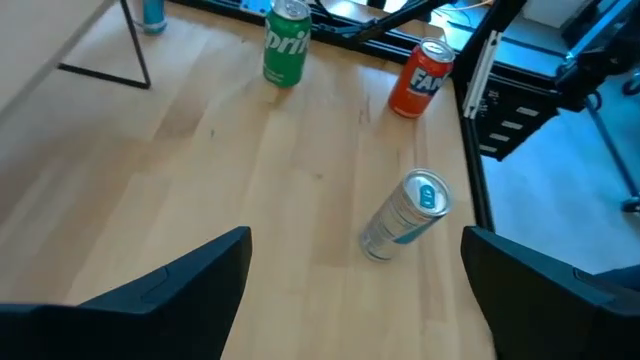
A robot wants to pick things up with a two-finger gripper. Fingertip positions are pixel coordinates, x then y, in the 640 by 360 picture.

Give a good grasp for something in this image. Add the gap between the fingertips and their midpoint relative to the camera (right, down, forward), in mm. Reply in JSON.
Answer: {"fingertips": [[387, 182], [441, 231]], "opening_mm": 74, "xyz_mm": [94, 24, 336]}

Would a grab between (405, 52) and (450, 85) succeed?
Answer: Yes

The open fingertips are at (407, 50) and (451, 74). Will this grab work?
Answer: Yes

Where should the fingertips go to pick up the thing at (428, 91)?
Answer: [[403, 54], [452, 80]]

